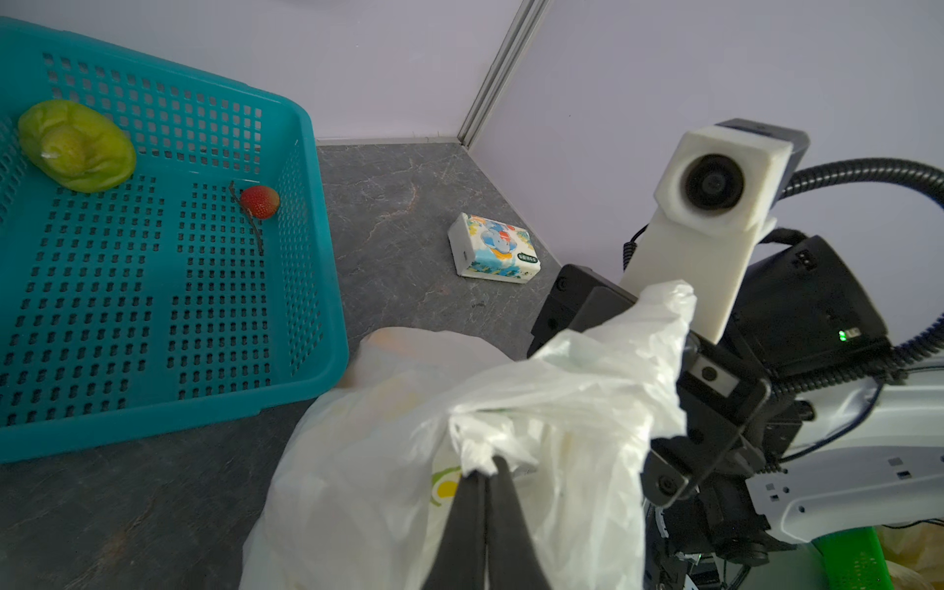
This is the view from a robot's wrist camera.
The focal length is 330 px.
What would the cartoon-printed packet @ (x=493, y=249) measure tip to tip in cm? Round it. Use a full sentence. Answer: The longest visible dimension of the cartoon-printed packet @ (x=493, y=249) is 15 centimeters.
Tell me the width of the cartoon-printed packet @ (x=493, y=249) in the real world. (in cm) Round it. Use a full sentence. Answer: From the image, the width of the cartoon-printed packet @ (x=493, y=249) is estimated at 9 centimeters.
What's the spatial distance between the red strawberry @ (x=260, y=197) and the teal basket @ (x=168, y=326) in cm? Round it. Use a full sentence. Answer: Measured in 3D, the distance from the red strawberry @ (x=260, y=197) to the teal basket @ (x=168, y=326) is 16 centimeters.
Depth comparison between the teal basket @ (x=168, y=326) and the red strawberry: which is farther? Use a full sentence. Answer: Out of the teal basket @ (x=168, y=326) and the red strawberry, the one further from the camera is the red strawberry.
